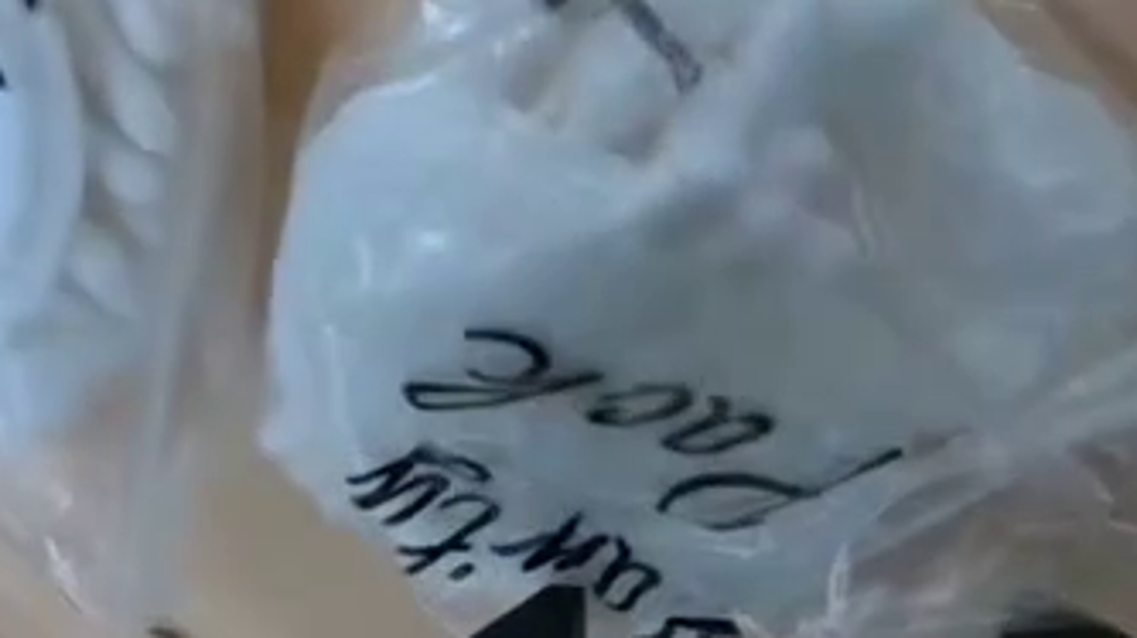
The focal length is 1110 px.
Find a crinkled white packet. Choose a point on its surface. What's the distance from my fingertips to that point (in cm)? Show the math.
Where the fingertips would meet: at (789, 630), depth ≈ 10.9 cm
Crinkled white packet: at (769, 315), depth ≈ 7.7 cm
Forward = object depth - fingertip depth = 7.7 - 10.9 = -3.2 cm
Right of the fingertips ≈ -0.4 cm
Down from the fingertips ≈ -2.7 cm
Total distance = √(forward² + right² + down²) = √((-3.2)² + (-0.4)² + (-2.7)²) = 4.2 cm
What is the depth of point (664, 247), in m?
0.07
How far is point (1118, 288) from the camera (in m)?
0.08
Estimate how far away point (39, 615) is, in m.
0.16
